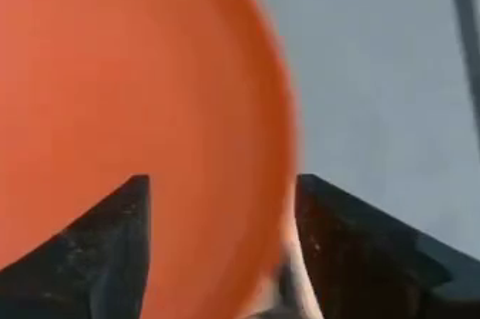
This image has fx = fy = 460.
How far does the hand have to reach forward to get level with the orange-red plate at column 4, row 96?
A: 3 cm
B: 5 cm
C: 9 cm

C

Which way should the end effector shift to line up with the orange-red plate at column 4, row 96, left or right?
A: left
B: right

A

